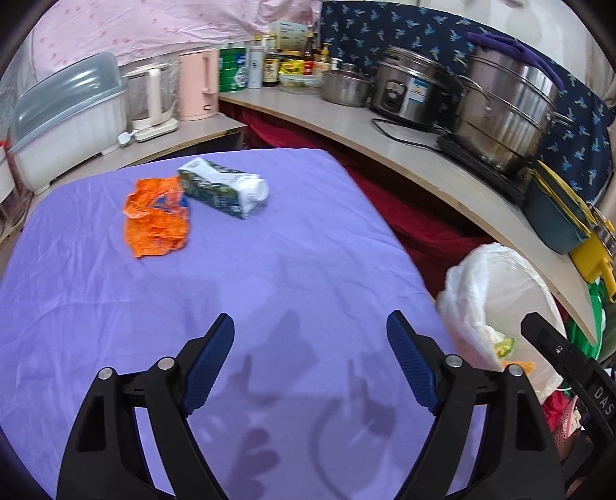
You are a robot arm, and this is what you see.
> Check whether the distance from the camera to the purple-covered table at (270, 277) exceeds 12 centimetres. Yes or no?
yes
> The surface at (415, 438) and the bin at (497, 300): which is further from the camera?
the bin at (497, 300)
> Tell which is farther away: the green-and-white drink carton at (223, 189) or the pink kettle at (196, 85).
the pink kettle
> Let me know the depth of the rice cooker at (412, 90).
55.0 centimetres
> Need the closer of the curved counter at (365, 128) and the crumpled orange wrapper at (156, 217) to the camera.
the crumpled orange wrapper
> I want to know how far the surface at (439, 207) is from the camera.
48.4 centimetres
